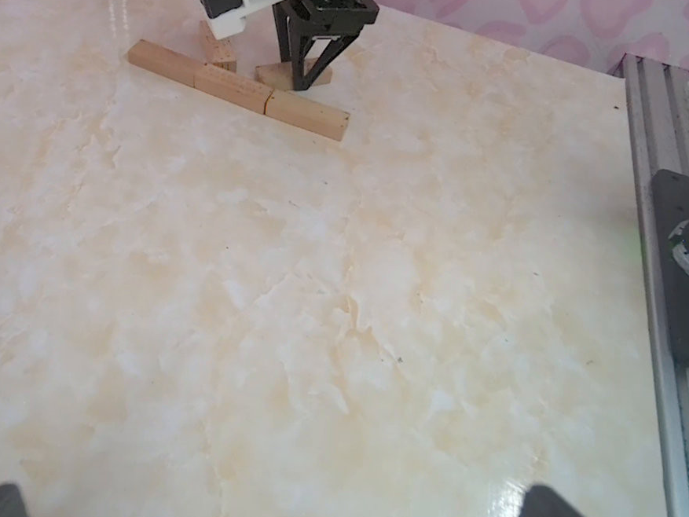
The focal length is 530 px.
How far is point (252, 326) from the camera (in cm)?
35.6
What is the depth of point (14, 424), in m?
0.302
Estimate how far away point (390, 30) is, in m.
0.626
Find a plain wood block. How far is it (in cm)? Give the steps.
Pixel: (148, 55)
Edge pixels: (131, 48), (194, 73)
Span in the image = sqrt((194 - 131)^2 + (73 - 48)^2) = 68 px
True span ≈ 7.0 cm
Distance from the camera = focal length * true span / span in the image = 530 * 7.0 / 68 = 54.6 cm
